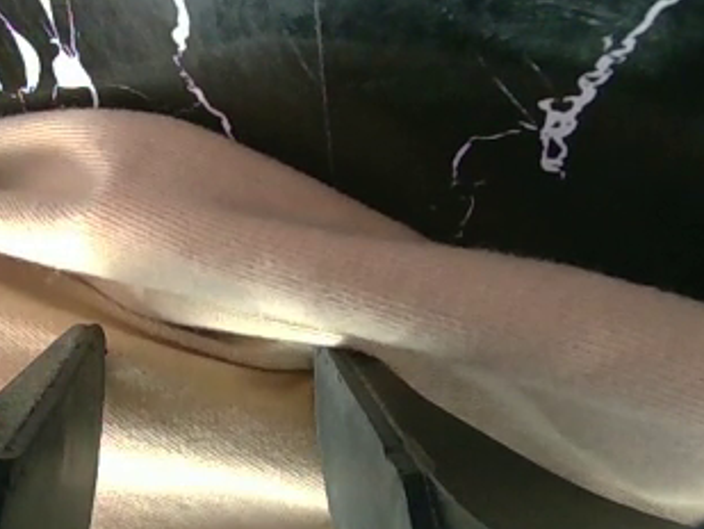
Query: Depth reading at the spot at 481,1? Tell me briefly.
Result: Depth: 8.6 cm.
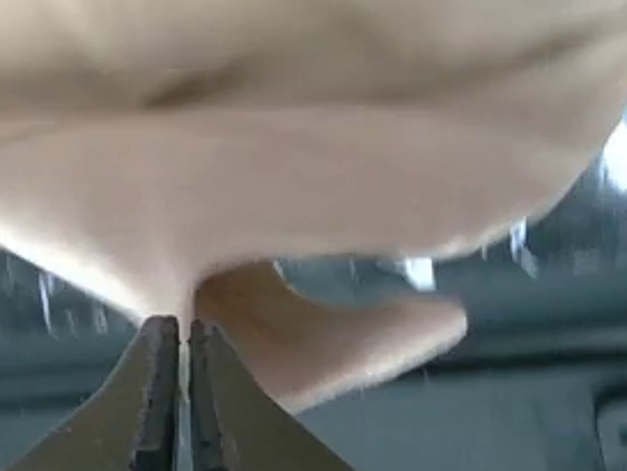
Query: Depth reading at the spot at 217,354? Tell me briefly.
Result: Depth: 12.5 cm.
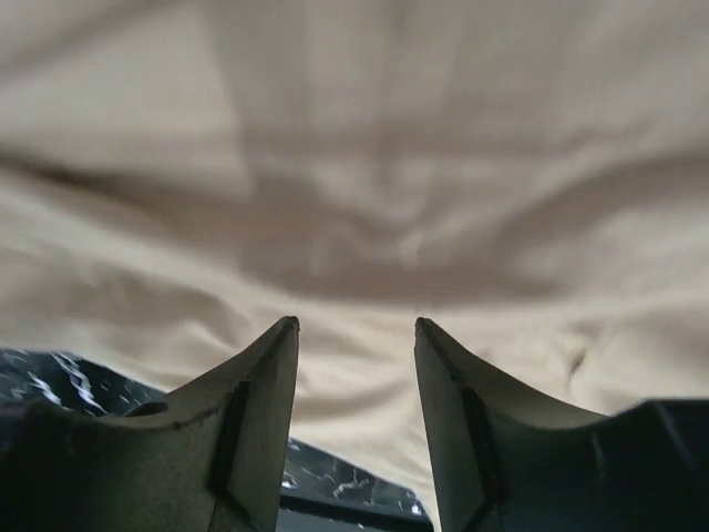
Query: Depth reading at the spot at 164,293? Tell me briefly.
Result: Depth: 19.5 cm.
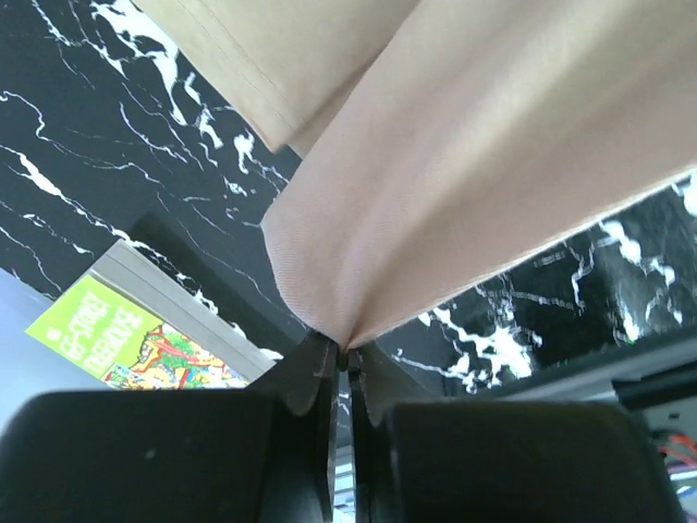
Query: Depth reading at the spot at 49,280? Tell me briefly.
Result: Depth: 31.3 cm.
